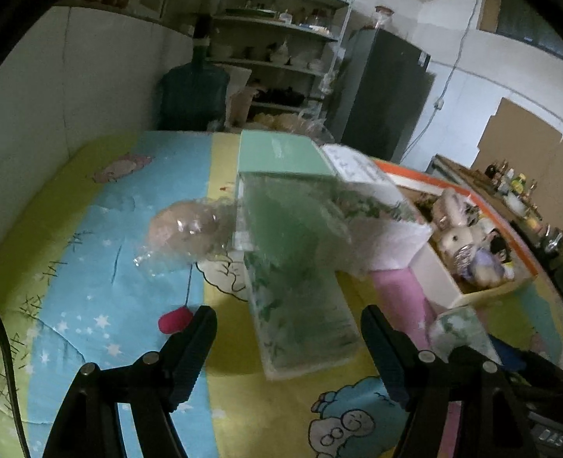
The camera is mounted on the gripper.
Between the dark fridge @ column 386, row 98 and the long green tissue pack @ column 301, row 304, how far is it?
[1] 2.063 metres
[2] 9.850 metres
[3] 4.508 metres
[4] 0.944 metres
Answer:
[1]
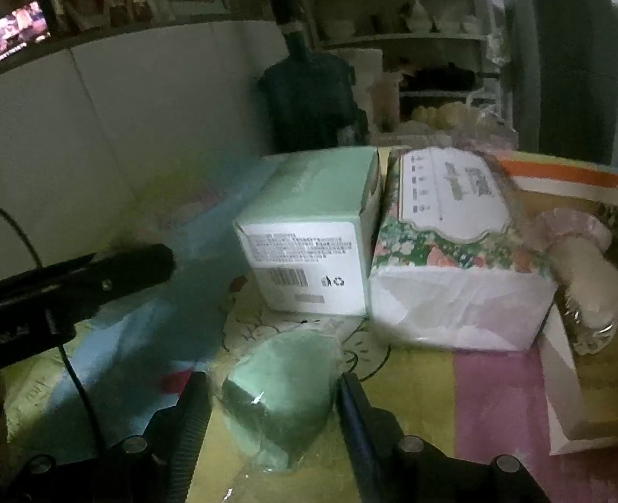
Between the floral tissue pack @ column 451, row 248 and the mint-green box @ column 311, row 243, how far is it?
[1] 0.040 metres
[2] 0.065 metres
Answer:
[2]
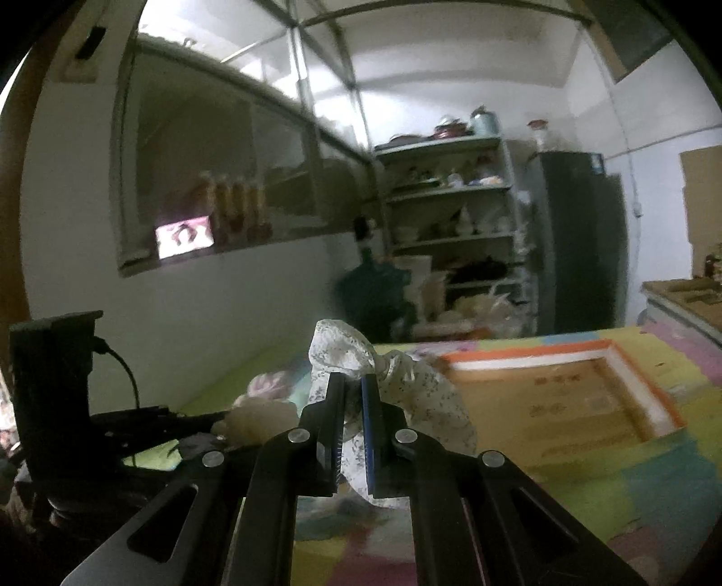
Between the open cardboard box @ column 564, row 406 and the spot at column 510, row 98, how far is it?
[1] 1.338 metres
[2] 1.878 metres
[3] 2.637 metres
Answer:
[3]
